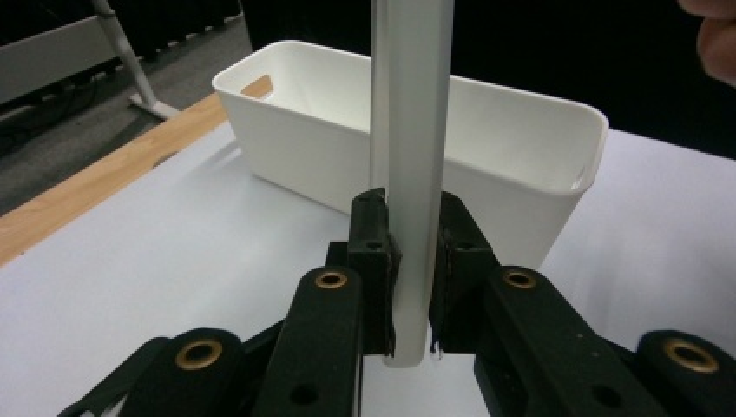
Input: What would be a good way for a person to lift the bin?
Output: By the handle cutouts at its ends
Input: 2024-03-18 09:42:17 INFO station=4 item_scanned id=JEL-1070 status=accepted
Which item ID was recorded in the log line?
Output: JEL-1070
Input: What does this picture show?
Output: A black robotic gripper holds a long, pale, upright object in front of a white plastic bin on a white-covered table.
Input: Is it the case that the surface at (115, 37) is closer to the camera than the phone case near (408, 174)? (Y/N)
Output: N
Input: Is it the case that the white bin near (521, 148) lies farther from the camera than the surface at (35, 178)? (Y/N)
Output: N
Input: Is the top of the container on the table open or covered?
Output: Open, with no lid
